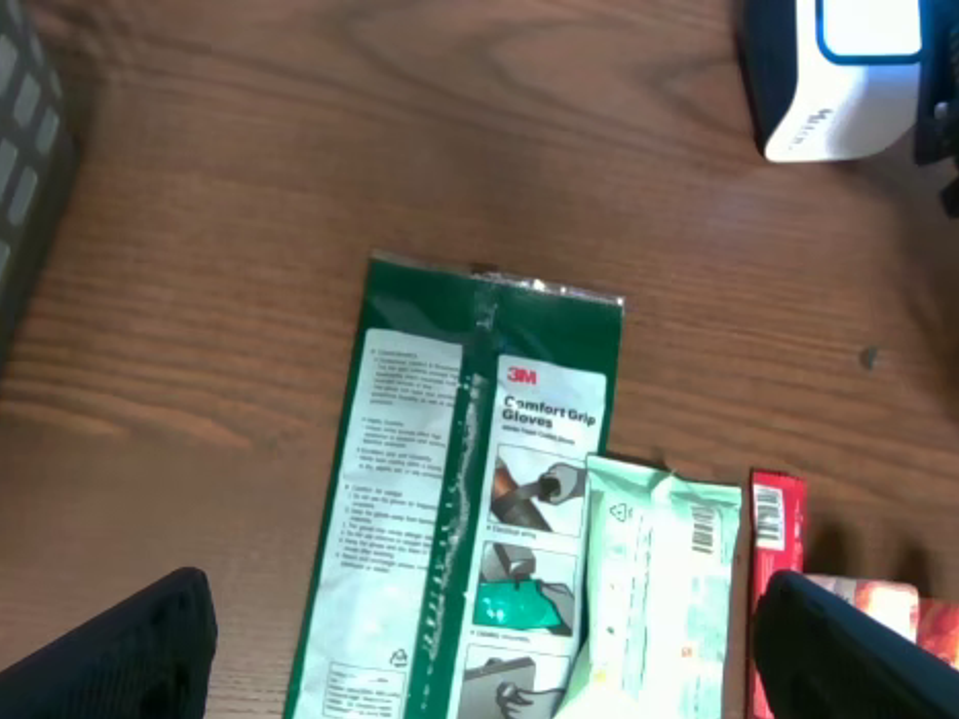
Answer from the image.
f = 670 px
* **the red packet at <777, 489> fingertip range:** 12.1 in
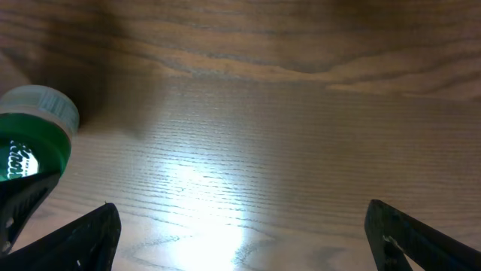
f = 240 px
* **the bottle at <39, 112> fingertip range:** 8.5 in
